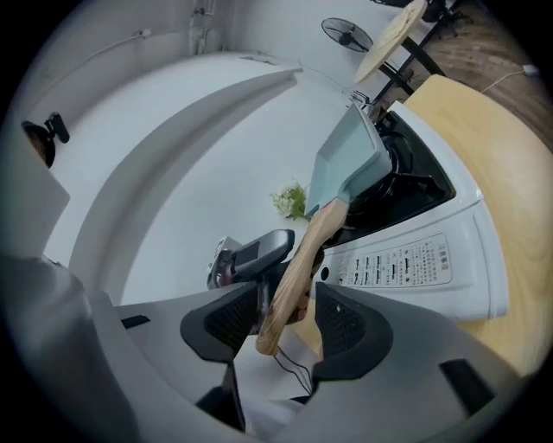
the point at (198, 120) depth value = 50.8 cm
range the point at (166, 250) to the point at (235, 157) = 47.5 cm
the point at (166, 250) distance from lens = 34.6 cm
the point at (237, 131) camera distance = 61.7 cm
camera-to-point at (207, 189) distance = 46.3 cm
